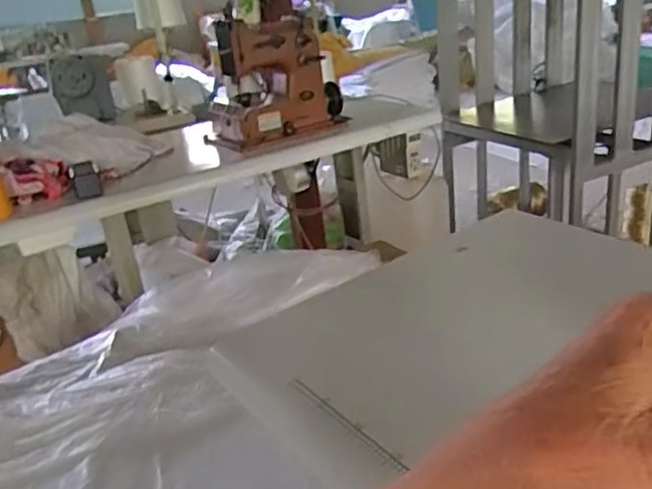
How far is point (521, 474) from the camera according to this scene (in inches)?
6.14

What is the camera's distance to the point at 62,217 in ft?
4.187

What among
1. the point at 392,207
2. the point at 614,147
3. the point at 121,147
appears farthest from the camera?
the point at 392,207

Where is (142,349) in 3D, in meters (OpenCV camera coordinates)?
(-0.346, 0.199, 1.219)

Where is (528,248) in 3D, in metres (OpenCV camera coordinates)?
(0.273, 0.005, 0.849)

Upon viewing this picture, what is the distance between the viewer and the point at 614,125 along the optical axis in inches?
64.74

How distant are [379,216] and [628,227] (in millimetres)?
852

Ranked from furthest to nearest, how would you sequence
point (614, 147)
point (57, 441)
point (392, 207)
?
1. point (392, 207)
2. point (614, 147)
3. point (57, 441)

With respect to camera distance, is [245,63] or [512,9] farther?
[512,9]

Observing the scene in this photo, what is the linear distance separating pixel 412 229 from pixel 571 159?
0.526 m

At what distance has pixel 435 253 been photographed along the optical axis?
0.831 m

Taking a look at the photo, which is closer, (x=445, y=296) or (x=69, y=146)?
(x=445, y=296)

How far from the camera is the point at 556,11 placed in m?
2.073

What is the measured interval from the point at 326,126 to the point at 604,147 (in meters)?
0.738

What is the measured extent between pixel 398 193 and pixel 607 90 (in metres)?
0.629

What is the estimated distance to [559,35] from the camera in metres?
2.110

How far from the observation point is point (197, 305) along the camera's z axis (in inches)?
50.42

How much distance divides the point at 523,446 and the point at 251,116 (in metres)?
1.369

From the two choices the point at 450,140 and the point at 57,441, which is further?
the point at 450,140

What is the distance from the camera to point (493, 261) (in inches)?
33.19

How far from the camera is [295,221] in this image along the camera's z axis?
2060 millimetres

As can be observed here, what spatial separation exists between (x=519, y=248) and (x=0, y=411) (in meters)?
0.836

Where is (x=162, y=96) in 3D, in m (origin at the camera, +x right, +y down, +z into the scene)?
(-0.489, -0.442, 1.943)
